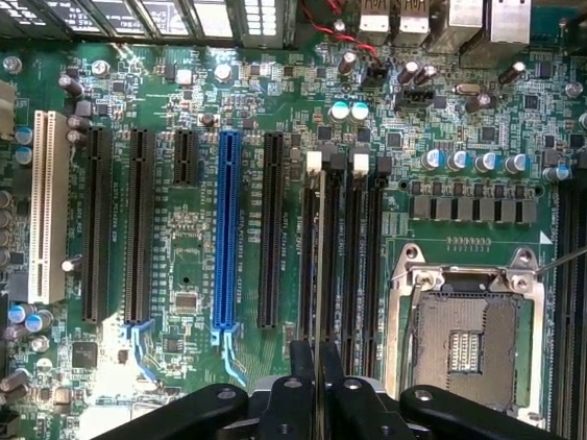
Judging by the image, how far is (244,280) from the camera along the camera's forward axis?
0.642 ft

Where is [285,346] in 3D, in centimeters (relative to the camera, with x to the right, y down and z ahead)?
(-0.4, 6.1, 19.5)

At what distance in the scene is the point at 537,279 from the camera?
0.200 m

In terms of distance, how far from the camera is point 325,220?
0.193 m

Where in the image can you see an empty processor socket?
(465, 340)

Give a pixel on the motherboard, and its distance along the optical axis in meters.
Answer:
(190, 289), 0.194 meters

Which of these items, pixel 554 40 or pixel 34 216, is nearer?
pixel 34 216

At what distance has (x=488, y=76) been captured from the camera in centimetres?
20.2

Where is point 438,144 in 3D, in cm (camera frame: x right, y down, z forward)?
(7.0, -3.6, 20.0)

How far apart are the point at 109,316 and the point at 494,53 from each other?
0.214 m

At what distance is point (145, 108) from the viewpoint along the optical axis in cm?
19.5

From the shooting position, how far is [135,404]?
0.622 ft

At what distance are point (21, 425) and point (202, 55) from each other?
19.8cm

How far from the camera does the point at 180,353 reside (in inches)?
7.60

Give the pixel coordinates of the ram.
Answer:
(319,277)

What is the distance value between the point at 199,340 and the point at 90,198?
8.3 cm

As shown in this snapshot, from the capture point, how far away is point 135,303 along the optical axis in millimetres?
186

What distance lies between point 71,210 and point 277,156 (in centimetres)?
10.2
